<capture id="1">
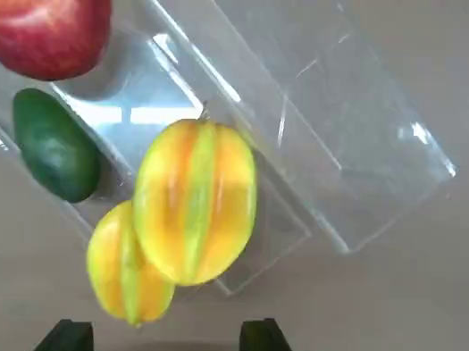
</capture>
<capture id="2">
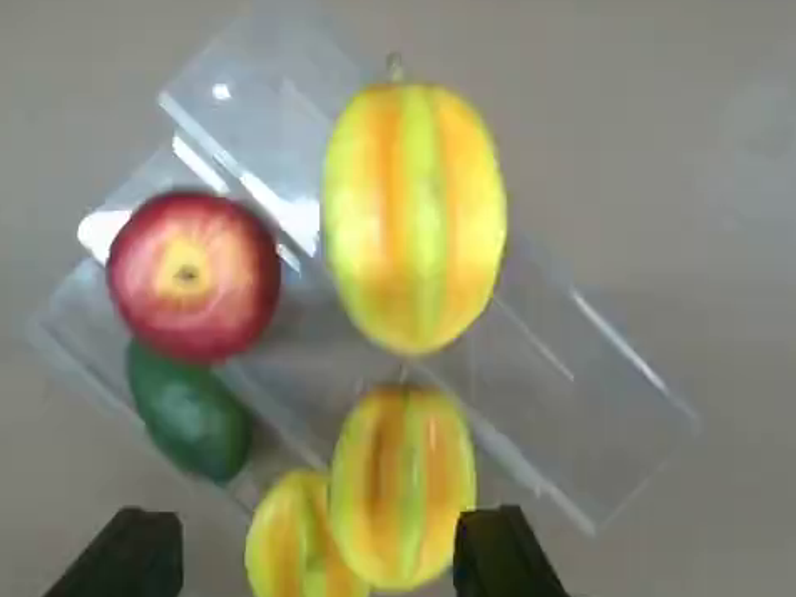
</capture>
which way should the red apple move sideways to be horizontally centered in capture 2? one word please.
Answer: right
